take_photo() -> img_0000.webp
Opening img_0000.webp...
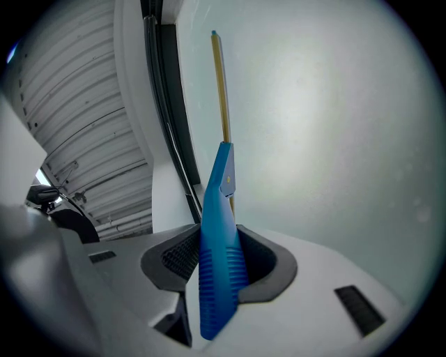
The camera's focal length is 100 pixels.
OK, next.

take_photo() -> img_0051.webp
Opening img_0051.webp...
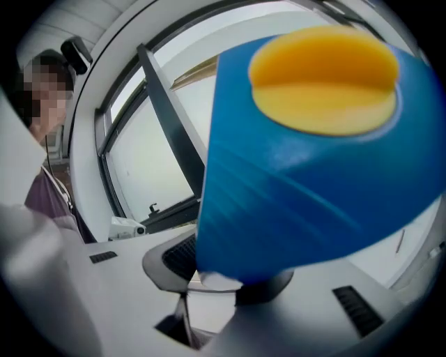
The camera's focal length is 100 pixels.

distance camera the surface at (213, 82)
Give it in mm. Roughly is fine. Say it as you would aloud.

four hundred eighteen millimetres

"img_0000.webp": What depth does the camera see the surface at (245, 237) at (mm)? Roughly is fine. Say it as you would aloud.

seventy-eight millimetres

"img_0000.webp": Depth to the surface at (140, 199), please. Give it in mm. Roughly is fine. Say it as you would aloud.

one thousand five hundred eighty-three millimetres

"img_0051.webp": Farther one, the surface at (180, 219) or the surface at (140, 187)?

the surface at (140, 187)

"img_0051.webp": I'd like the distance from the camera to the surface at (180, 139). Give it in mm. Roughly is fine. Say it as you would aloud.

three hundred eighty-five millimetres

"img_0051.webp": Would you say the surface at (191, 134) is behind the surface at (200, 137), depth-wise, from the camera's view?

nope

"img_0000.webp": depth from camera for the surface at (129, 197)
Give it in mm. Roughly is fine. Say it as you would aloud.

one thousand four hundred fifty-nine millimetres

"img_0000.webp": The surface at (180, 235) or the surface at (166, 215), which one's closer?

the surface at (180, 235)

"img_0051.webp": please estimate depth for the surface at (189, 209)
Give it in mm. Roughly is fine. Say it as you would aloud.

four hundred sixty-six millimetres

